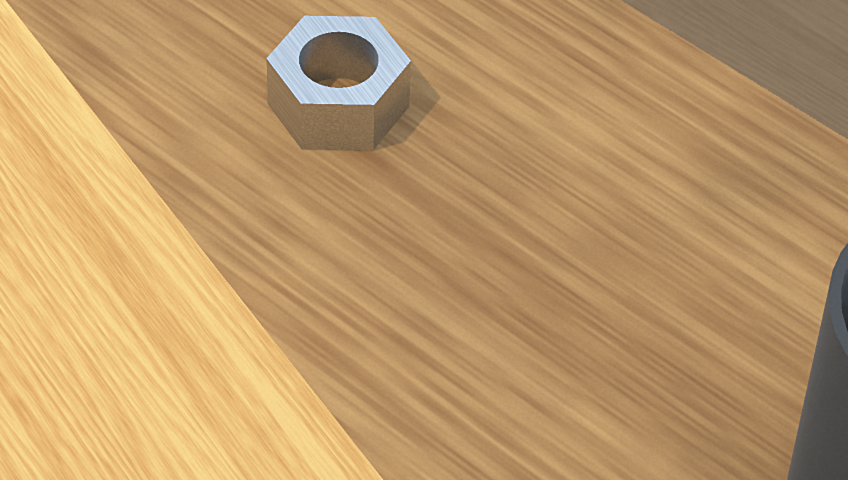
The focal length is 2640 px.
Report the depth value at the nut seen at x=344, y=59.
Maybe 831 mm.
Please compute the straight-line distance between the nut seen at x=344, y=59 and the spot at x=845, y=417.
Just about 246 mm.
Please tell me the depth of the spot at x=637, y=132 as seen from the camera.
Around 825 mm.
Which of the spot at x=845, y=417 and the spot at x=287, y=25 is at the front, depth-wise?
It looks like the spot at x=845, y=417 is nearer.
What's the distance from my viewpoint to the spot at x=825, y=279?
Roughly 787 mm from the viewpoint.
Report the depth value at the spot at x=346, y=114.
804 mm from the camera.
If you stretched a string from the spot at x=825, y=279 straight to the spot at x=637, y=132, how long would it be?
It's about 79 mm.
Give me the depth of the spot at x=350, y=99.
Depth: 802 mm.
